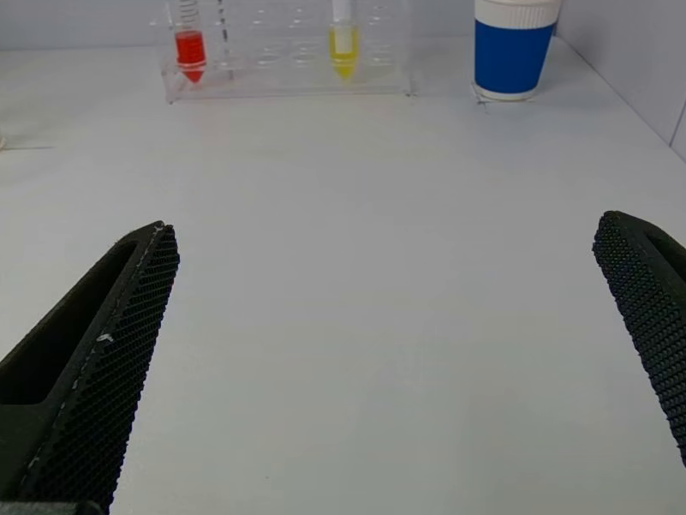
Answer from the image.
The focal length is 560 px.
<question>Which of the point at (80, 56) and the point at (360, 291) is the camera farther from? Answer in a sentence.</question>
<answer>The point at (80, 56) lies farther out.</answer>
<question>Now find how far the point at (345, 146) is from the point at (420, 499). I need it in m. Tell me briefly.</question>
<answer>~0.301m</answer>
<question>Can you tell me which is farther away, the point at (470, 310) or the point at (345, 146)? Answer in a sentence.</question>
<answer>The farther one is the point at (345, 146).</answer>
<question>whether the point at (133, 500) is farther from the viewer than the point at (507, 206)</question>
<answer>no</answer>
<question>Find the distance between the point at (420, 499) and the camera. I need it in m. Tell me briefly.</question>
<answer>Around 0.224m.</answer>
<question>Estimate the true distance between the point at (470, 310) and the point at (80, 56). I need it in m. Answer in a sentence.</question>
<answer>They're about 0.578m apart.</answer>
